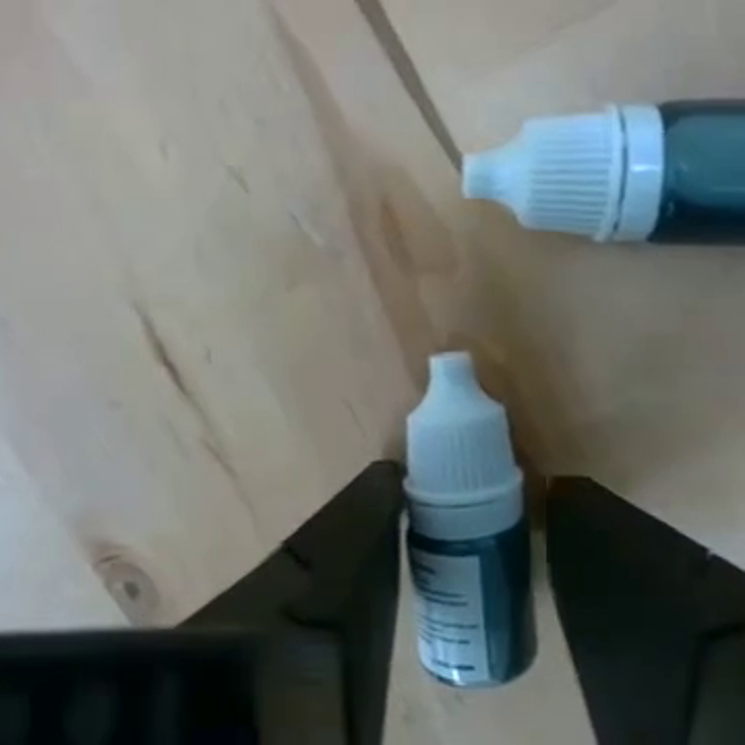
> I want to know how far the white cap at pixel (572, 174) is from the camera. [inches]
3.3
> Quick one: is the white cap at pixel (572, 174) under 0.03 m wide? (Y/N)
Y
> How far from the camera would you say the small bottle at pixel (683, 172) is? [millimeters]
82
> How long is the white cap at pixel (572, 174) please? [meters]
0.025
